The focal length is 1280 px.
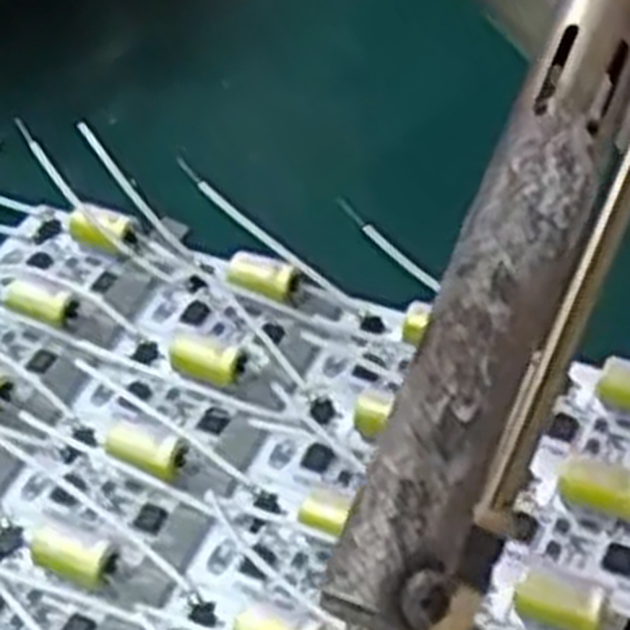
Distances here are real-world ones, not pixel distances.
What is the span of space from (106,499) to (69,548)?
1.7 centimetres

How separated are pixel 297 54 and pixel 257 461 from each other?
119 millimetres

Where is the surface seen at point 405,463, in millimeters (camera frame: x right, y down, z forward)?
(10, 17, 143)

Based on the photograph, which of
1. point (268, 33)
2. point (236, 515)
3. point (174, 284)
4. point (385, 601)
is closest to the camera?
point (385, 601)

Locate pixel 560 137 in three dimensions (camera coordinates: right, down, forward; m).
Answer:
(0.029, -0.021, 0.153)

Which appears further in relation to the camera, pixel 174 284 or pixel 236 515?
pixel 174 284

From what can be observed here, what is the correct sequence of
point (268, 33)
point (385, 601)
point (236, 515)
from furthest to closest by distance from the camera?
point (268, 33)
point (236, 515)
point (385, 601)

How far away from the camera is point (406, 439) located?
0.473ft

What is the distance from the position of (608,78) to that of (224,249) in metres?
0.112

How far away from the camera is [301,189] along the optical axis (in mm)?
273

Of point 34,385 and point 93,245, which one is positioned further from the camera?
point 93,245

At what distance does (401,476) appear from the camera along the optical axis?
0.469 ft

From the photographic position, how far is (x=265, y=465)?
0.214 meters

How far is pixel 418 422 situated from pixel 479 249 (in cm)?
2.2

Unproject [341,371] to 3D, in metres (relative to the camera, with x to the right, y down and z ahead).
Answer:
(0.005, 0.010, 0.229)

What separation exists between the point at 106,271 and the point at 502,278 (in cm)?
11.6

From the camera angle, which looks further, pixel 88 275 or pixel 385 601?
pixel 88 275

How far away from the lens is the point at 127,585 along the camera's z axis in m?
0.197

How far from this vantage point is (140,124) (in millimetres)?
287

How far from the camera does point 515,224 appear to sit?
0.492 ft

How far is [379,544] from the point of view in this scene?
14.1cm

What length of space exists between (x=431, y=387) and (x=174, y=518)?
74 millimetres

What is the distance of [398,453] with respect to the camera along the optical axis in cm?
14.4
